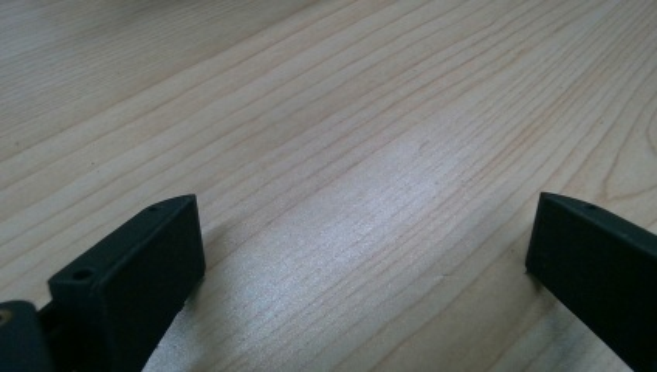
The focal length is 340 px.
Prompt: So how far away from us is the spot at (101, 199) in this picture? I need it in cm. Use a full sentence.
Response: From the lens, the spot at (101, 199) is about 13.3 centimetres away.

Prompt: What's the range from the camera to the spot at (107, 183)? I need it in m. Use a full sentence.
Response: Looking through the camera, the spot at (107, 183) is about 0.136 metres away.

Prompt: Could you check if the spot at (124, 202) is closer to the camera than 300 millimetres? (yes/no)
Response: yes

